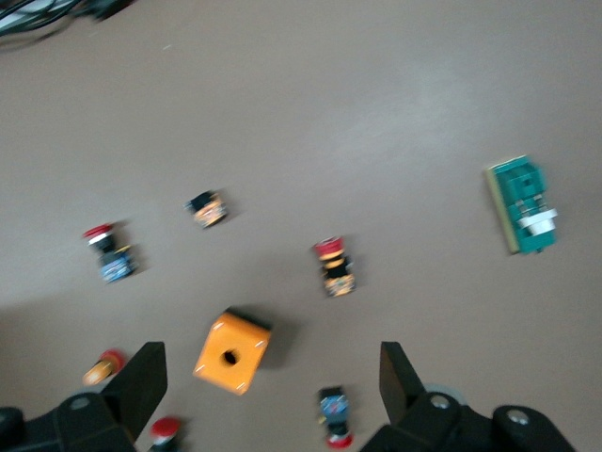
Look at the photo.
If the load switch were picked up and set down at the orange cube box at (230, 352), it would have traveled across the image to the left.
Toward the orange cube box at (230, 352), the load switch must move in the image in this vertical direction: down.
